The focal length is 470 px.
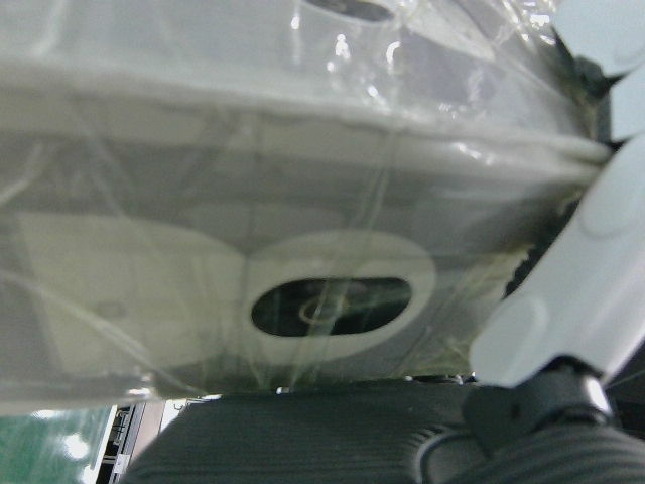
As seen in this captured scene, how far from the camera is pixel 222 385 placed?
0.500 ft

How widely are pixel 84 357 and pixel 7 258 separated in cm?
4.1

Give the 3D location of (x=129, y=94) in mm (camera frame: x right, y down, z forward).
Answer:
(-33, -26, 79)

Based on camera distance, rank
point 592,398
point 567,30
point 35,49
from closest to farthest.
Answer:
point 35,49, point 592,398, point 567,30

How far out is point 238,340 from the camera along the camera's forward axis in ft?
0.443

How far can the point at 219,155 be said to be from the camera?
89 millimetres

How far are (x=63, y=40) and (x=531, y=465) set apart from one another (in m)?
0.113

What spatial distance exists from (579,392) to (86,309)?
116 mm

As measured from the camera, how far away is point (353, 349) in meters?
0.147

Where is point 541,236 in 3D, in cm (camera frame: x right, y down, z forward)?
(5.7, -0.2, 12.3)

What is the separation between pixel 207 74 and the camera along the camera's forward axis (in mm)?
84

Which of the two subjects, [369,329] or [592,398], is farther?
[369,329]

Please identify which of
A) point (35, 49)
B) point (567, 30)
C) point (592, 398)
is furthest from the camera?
point (567, 30)

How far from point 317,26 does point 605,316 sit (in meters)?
0.088

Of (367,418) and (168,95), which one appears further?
(367,418)

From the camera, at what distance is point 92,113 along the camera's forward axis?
80 mm

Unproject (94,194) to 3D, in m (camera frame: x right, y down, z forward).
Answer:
(-0.045, -0.010, 0.092)

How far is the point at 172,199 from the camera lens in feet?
0.313

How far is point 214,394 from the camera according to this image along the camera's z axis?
0.511 ft

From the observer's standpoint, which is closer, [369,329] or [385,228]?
[385,228]

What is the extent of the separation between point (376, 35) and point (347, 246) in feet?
0.160

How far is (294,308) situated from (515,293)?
2.24 inches

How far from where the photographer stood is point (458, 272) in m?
0.128
